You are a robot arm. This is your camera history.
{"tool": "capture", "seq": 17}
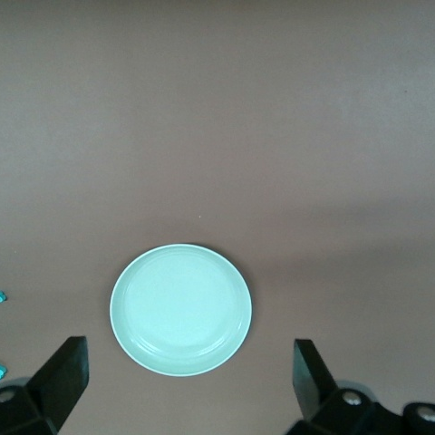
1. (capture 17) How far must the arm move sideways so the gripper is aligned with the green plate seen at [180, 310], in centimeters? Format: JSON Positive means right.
{"right_cm": -4.0}
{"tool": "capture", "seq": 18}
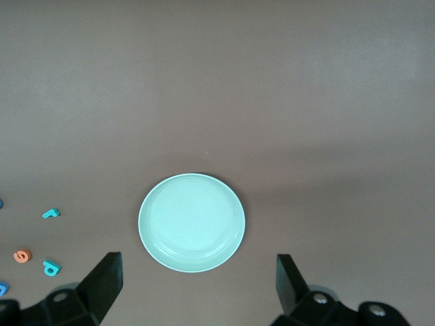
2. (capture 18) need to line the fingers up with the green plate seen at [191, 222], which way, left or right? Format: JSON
{"estimate": "left"}
